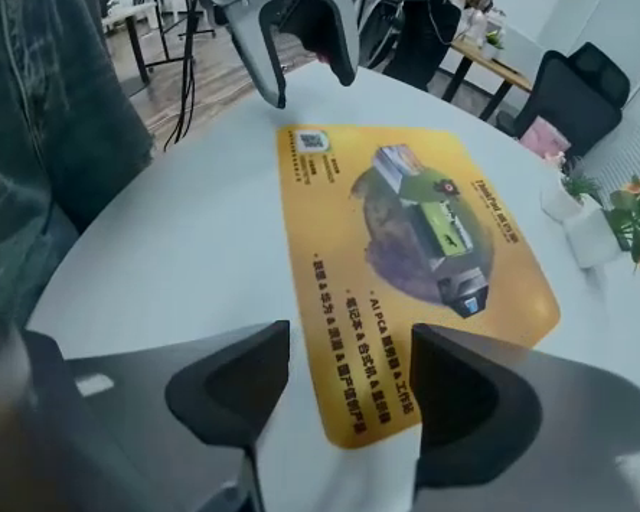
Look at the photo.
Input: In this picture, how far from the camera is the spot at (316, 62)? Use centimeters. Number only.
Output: 29.8
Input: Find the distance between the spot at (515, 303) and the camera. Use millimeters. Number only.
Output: 149
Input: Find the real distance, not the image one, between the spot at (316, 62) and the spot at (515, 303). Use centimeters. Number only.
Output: 45.9
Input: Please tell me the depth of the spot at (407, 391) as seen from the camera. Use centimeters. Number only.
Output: 12.4
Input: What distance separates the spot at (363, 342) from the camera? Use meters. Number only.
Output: 0.136
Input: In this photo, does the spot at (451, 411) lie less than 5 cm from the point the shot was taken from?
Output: No
